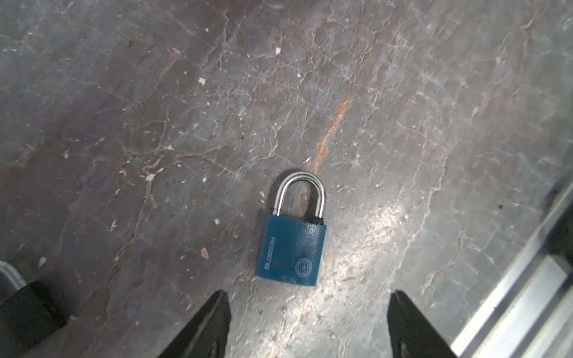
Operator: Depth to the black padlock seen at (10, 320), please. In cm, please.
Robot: ~14.7 cm
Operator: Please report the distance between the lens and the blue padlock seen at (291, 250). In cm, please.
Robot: ~15.0 cm
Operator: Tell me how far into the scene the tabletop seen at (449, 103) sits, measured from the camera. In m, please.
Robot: ~0.171 m
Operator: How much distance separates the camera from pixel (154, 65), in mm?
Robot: ~162 mm
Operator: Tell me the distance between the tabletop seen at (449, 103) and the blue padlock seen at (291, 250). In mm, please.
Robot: ~148 mm
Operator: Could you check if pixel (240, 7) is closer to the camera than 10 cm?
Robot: nope
